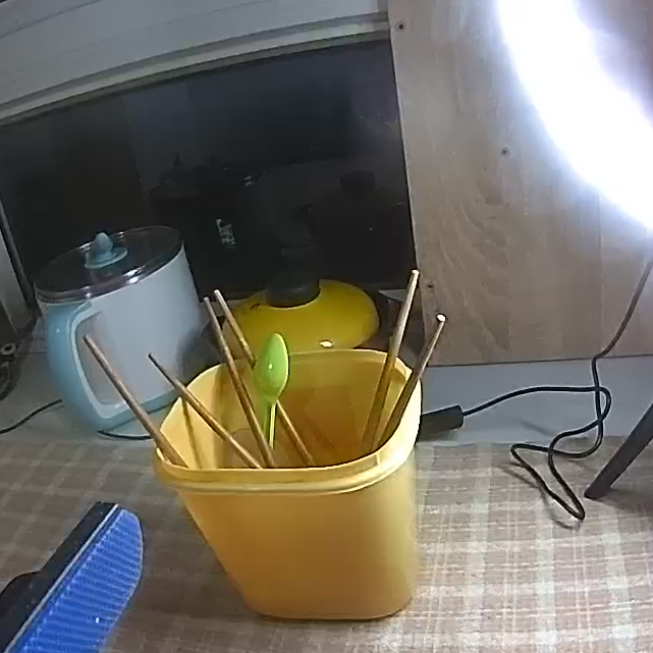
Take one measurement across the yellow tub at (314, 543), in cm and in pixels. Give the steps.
True size ≈ 13.2 cm
Opposite edges: (168, 484), (415, 484)
Size in pixels = 415 − 168 = 247 px
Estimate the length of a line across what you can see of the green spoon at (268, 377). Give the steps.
True size ≈ 5.7 cm
Opposite edges: (260, 419), (278, 333)
Size in pixels = √((278 − 260)² + (419 − 333)²) = 88 px
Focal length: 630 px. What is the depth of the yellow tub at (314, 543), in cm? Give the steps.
Distance = focal length × true size / size in pixels = 630 × 13.2 / 247 = 33.7 cm
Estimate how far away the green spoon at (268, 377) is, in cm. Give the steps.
Distance = focal length × true size / size in pixels = 630 × 5.7 / 88 = 40.8 cm
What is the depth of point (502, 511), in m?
0.441
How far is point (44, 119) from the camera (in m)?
0.694
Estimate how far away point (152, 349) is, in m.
0.591
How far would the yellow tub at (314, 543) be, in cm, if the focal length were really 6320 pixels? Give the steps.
Distance = focal length × true size / size in pixels = 6320 × 13.2 / 247 = 337.7 cm
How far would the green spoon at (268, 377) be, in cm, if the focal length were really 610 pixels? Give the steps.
Distance = focal length × true size / size in pixels = 610 × 5.7 / 88 = 39.5 cm
